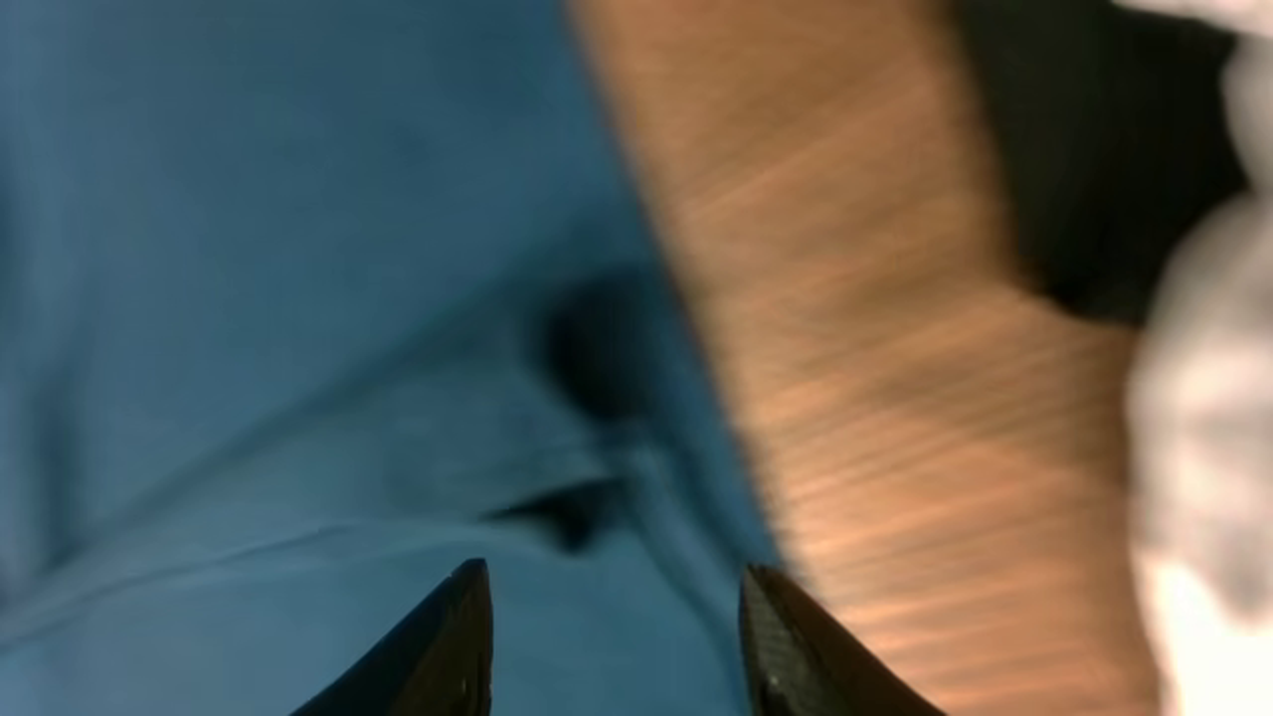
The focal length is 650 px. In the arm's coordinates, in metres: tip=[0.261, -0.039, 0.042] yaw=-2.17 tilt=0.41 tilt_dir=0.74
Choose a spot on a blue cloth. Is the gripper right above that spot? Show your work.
Blue cloth: pixel (355, 380)
Going straight down, the gripper lands at: (727, 440)
Error right in the image ≈ -0.107 m
Error up in the image ≈ -0.003 m
Image right, in the arm's axes = (cos(yaw), sin(yaw)) = (cos(-2.17), sin(-2.17)) = (-0.564, -0.826)
Image up, in the arm's axes = (-sin(yaw), cos(yaw)) = (0.826, -0.564)
Move = error right × image right + error up × image up = -0.107 × (-0.564, -0.826) + (-0.003) × (0.826, -0.564) = (0.058, 0.090) m
New position = tip + move = (0.261, -0.039) + (0.058, 0.090) = (0.319, 0.051) m
Distance to move = √(0.058² + 0.090²) = 0.107 m
Lined up (within 0.02 m)? 0.107 ≥ 0.02, so no
